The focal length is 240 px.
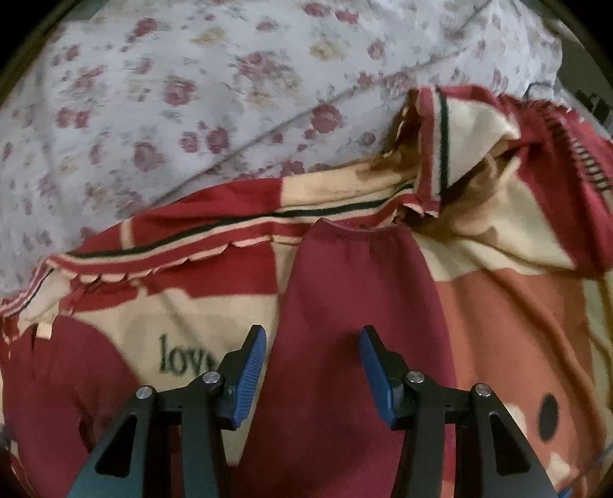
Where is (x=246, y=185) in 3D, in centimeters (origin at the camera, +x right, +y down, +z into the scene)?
(-4.9, -6.9, 17.5)

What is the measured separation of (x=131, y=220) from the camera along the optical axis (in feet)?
0.516

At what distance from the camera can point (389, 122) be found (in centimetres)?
16.2

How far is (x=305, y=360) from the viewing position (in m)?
0.123

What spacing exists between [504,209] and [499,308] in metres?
0.072

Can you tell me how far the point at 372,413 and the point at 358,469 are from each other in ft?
0.106

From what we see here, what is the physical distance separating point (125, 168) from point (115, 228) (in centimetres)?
5.5

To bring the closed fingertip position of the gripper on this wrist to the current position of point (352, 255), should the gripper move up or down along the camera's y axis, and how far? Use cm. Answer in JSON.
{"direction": "up", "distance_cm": 4.8}

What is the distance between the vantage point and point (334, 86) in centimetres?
14.1

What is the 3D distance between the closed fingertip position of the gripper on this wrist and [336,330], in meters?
0.016

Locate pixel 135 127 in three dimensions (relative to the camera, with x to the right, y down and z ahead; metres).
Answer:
(-0.144, -0.121, 0.130)

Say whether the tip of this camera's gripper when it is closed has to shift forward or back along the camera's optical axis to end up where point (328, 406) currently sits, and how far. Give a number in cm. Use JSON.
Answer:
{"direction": "back", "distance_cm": 2.1}

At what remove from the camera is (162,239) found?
0.555 feet

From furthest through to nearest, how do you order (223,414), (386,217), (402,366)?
(386,217) → (402,366) → (223,414)

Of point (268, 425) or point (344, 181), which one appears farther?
point (344, 181)

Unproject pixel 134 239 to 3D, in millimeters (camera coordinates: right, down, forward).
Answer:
(-150, -28, 164)

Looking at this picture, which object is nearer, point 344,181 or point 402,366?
point 402,366

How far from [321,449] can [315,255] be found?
0.384 ft

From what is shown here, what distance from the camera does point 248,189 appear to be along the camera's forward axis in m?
0.175

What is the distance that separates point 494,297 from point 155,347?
23.6 cm

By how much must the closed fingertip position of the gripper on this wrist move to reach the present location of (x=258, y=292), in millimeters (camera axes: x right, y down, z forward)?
(-34, -23, 29)

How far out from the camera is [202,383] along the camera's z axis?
69 mm

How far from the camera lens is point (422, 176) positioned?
0.152 meters

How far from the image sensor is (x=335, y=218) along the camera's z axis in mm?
176

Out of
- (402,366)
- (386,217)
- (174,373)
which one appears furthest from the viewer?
(386,217)

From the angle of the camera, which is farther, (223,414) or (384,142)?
(384,142)

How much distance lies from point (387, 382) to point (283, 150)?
17.1 centimetres
